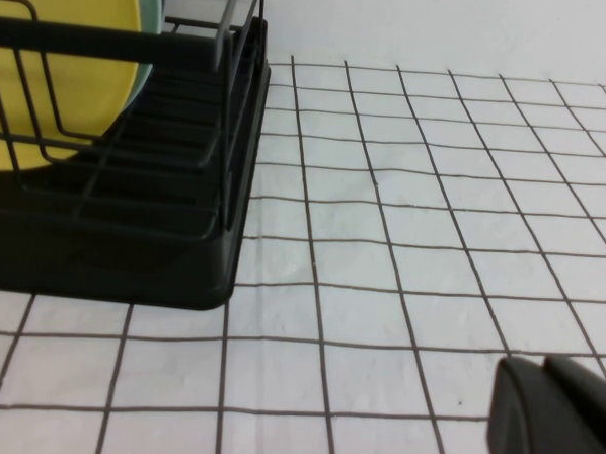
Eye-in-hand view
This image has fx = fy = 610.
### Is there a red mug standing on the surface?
No, there isn't.

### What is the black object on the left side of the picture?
A black dish rack

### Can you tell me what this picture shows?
A black rack holding a yellow plate-like item and a pale green one stands on a white surface with a black grid, with part of a dark gripper at the lower right.

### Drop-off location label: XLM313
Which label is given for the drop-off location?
XLM313

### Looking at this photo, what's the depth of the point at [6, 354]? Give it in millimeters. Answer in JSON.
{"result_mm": 305}

